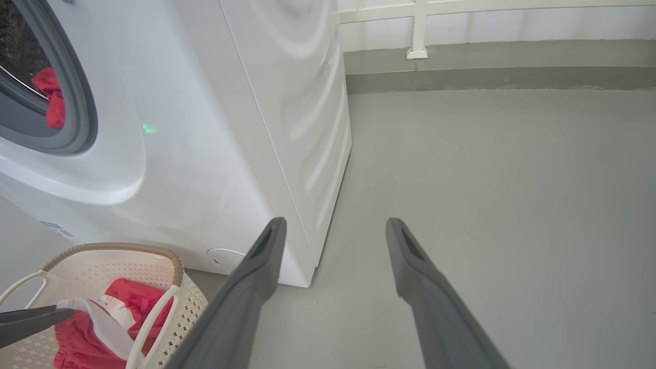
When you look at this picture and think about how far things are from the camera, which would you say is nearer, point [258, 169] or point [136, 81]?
point [136, 81]

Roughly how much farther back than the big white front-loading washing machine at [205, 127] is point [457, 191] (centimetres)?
30.5

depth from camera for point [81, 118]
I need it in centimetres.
24.5

